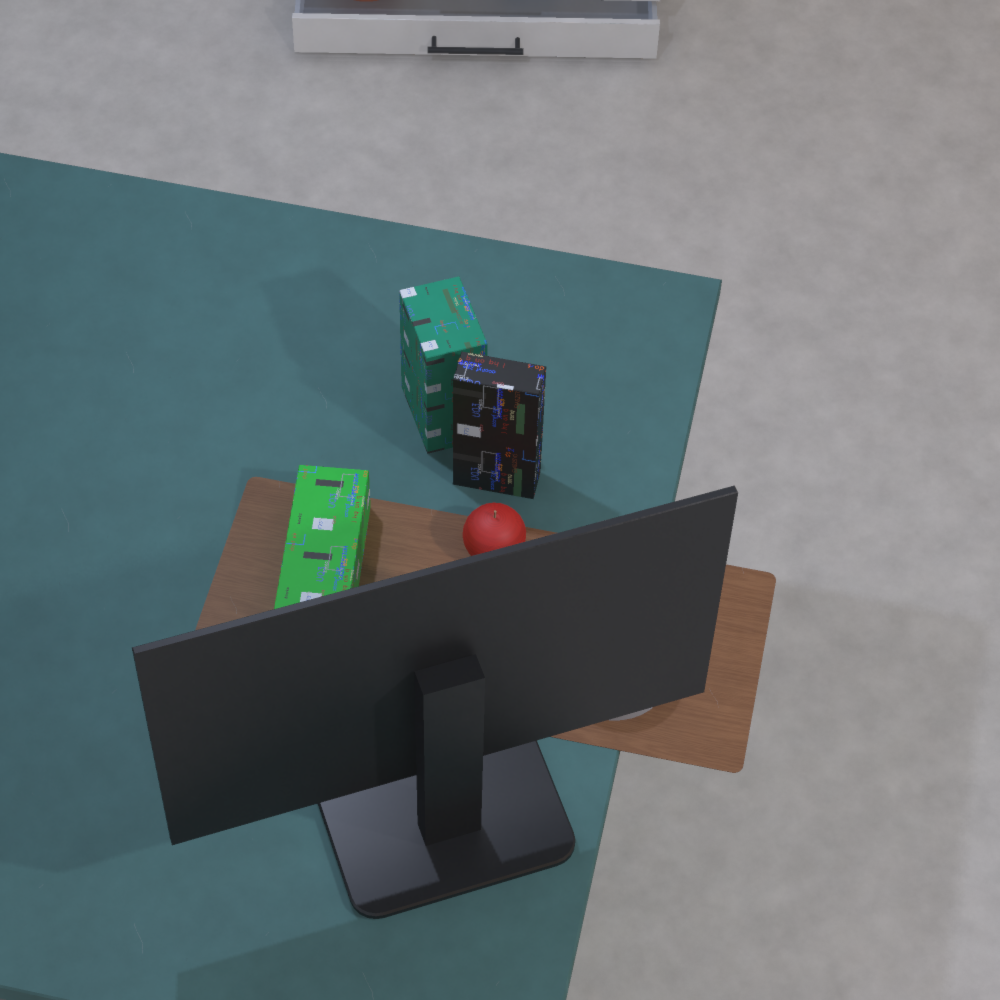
Looking at this photo, what's the depth of the monitor located at x=437, y=699? No need to be exact.
Answer: 6 ft
I'm wondering how far point x=638, y=459 is from point x=419, y=748. No need to be exact.
Answer: 2 ft
What's the distance to the box located at x=435, y=353 from the camera position? No need to be exact.
Answer: 8 ft
Check which of point x=638, y=459 and point x=640, y=781 is farther from the camera.
Answer: Point x=640, y=781
Could you work out the distance between point x=498, y=456 and point x=960, y=510? No need to be exact.
Answer: 4 ft
Estimate how far from the lens point x=419, y=748 is. No need to be exact.
Answer: 7 ft
Does point x=416, y=417 or point x=960, y=510 sit farther from the camera?
Answer: Point x=960, y=510
